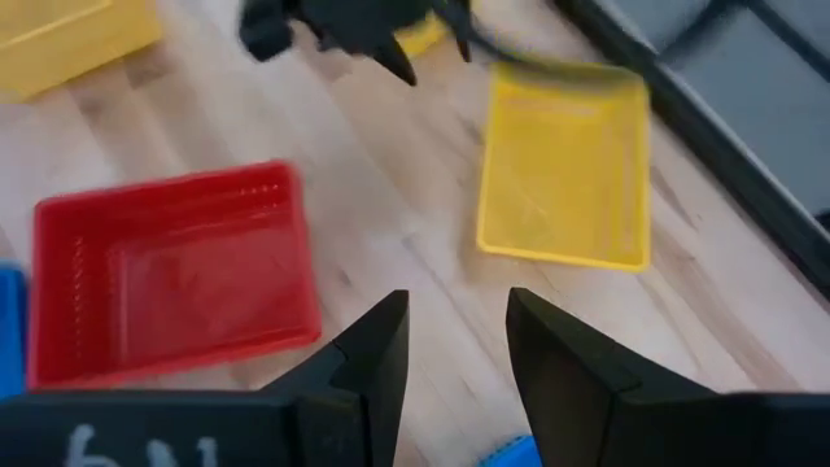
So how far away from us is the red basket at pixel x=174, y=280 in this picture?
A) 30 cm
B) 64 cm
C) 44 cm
A) 30 cm
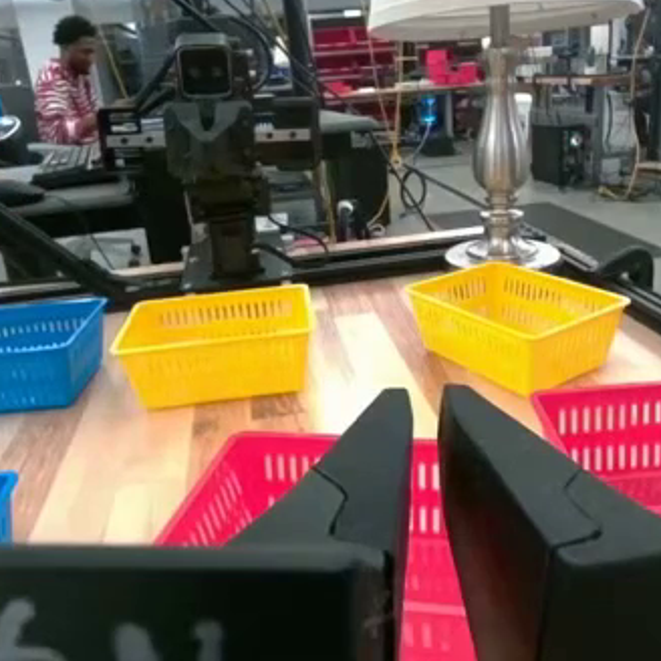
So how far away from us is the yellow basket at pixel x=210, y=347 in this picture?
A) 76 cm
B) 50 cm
B) 50 cm
